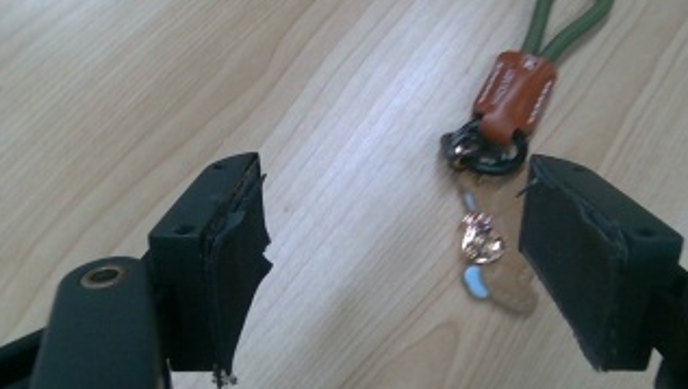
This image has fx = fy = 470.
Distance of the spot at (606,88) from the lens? About 7.8 in from the camera.
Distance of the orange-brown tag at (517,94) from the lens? About 7.3 in from the camera.
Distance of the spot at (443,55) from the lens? About 8.2 in from the camera.
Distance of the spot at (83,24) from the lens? About 8.7 in from the camera.
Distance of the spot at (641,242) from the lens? About 2.8 in from the camera.
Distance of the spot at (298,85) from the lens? About 8.1 in from the camera.
